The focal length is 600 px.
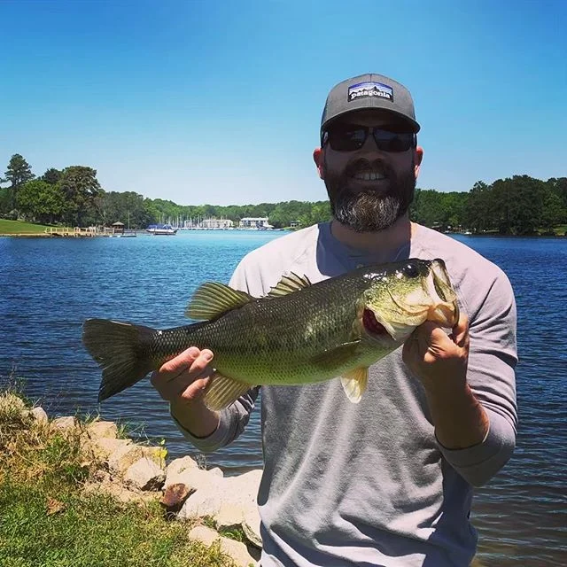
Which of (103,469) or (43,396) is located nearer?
(103,469)

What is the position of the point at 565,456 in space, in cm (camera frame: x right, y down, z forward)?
(572, 351, 1225)

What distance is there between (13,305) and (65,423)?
79.0 feet

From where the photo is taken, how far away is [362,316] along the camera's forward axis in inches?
105

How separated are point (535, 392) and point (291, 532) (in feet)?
49.9

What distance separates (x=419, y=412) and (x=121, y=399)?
42.5ft

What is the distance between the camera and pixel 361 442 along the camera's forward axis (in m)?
2.87

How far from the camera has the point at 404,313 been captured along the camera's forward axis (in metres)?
2.54

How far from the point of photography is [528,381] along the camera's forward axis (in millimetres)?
17359

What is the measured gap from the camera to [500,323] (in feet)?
9.57

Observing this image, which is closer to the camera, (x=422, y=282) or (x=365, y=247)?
(x=422, y=282)

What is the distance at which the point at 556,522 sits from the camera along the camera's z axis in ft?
31.9

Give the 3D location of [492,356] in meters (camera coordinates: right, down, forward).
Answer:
(0.99, 0.35, 2.88)

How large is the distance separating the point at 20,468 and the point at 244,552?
10.0ft

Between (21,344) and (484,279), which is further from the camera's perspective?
(21,344)

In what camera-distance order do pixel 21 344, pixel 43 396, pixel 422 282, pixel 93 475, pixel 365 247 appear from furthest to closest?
1. pixel 21 344
2. pixel 43 396
3. pixel 93 475
4. pixel 365 247
5. pixel 422 282

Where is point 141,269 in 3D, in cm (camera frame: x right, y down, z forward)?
(-1381, -133, 5866)

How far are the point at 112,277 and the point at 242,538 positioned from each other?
44701 mm

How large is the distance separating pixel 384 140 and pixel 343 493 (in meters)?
1.85

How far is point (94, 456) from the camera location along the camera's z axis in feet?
26.4

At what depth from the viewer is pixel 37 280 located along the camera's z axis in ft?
148

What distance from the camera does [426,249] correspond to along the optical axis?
10.4ft

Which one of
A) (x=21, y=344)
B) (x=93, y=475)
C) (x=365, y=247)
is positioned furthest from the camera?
(x=21, y=344)
